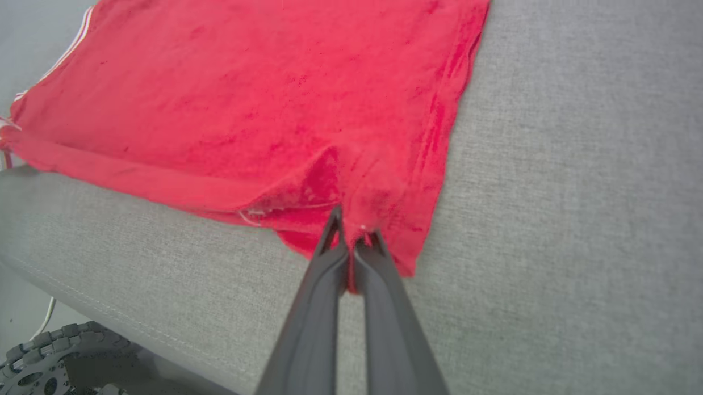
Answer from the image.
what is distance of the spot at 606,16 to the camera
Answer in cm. 17.6
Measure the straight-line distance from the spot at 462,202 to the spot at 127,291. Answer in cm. 22.0
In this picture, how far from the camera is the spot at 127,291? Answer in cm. 17.9
